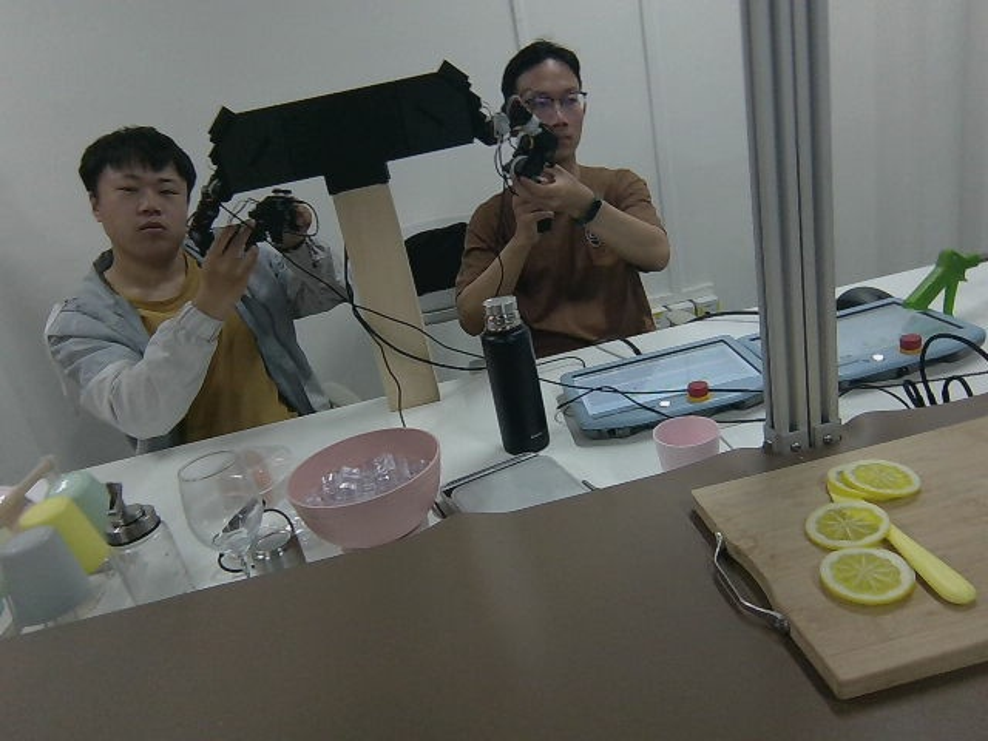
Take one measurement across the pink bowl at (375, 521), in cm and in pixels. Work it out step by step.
Real size ≈ 17.0 cm
Opposite edges: (295, 508), (439, 472)
Size in the image = √((439 - 295)² + (508 - 472)²) = 148 px
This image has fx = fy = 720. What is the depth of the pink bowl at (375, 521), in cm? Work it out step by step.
Distance = focal length × real size / size in the image = 720 × 17.0 / 148 = 82.7 cm
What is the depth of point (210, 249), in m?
1.163
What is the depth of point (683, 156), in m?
2.561
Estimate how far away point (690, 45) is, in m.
2.445
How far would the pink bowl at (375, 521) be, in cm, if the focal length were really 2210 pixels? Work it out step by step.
Distance = focal length × real size / size in the image = 2210 × 17.0 / 148 = 253.9 cm
